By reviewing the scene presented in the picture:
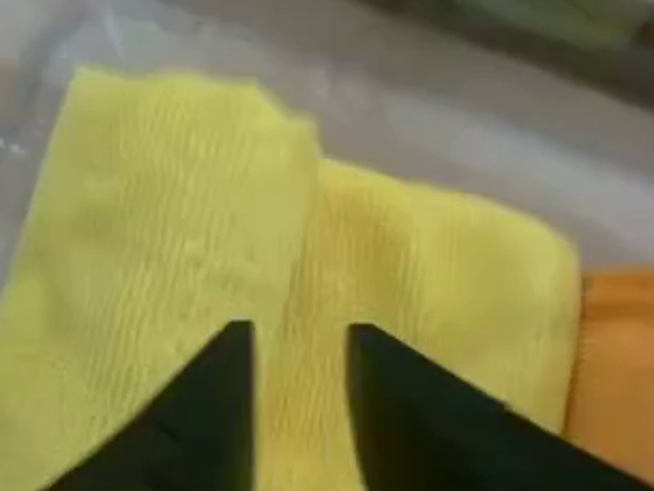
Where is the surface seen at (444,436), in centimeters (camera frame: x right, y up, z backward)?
(1.1, -1.9, -7.0)

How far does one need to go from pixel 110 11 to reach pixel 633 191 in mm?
152

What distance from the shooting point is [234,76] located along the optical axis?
19.0 centimetres

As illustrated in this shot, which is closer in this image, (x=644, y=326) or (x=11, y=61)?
(x=644, y=326)

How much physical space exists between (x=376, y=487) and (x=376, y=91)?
0.127m

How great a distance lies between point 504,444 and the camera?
6.9 cm

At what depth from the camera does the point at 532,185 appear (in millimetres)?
196

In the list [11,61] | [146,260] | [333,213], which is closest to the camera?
[146,260]

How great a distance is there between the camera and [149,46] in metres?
0.188

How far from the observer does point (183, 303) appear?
0.140 metres

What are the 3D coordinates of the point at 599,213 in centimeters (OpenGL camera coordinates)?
(7.3, 0.9, -19.8)

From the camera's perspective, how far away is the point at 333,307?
161 mm

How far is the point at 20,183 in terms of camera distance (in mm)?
182

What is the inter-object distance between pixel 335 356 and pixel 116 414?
0.051 metres

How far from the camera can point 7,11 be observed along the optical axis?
0.184 meters

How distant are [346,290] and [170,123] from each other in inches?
2.15

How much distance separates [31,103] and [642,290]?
0.156 meters

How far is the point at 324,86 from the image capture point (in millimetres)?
192

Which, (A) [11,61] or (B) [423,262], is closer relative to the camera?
(B) [423,262]

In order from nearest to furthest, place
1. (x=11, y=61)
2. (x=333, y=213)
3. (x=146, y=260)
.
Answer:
(x=146, y=260)
(x=333, y=213)
(x=11, y=61)

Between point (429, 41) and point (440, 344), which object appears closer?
point (440, 344)

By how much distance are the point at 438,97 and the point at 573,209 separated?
0.156 ft

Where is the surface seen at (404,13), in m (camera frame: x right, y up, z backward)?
(0.021, 0.064, -0.196)
